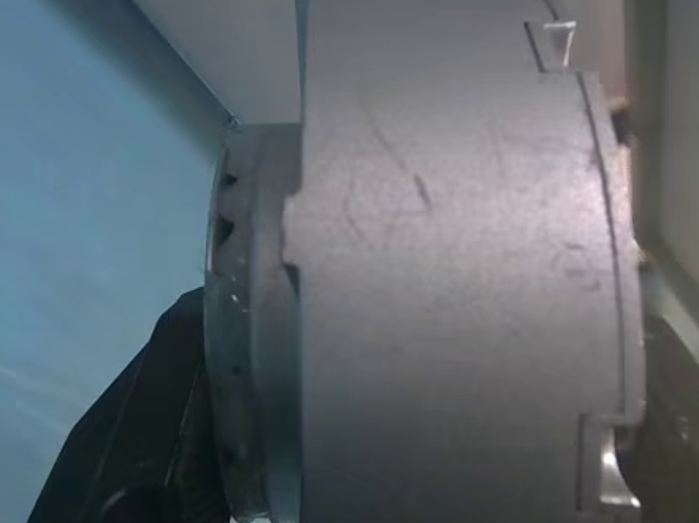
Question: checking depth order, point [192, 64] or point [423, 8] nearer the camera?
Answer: point [423, 8]

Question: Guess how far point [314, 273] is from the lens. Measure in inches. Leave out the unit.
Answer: 2.4

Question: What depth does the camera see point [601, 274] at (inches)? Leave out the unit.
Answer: 2.4

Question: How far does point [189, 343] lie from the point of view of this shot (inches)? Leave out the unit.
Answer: 3.0

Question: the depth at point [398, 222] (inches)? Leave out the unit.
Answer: 2.4

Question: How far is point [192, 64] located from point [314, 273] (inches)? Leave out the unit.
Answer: 22.0

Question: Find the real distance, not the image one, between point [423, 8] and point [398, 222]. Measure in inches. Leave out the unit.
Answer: 1.2

